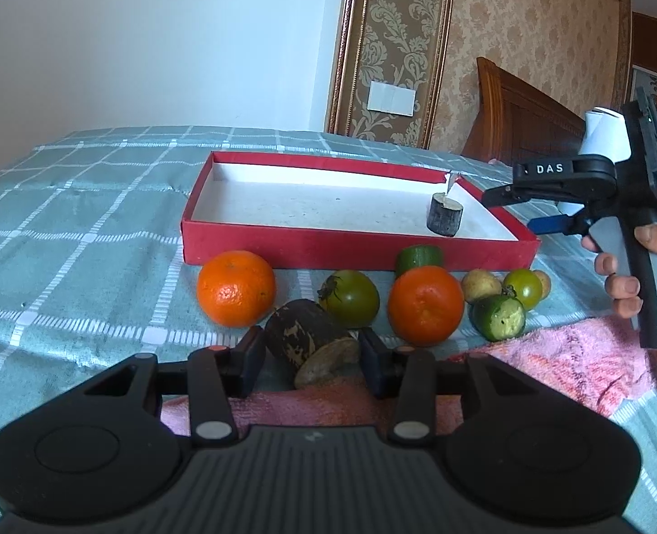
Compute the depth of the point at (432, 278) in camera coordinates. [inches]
7.0 in

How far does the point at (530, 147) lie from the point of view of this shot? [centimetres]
125.7 cm

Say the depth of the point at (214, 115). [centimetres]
81.3 cm

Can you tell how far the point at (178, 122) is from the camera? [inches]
30.6 in

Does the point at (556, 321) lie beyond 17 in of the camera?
no

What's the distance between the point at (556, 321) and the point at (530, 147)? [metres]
1.386 m

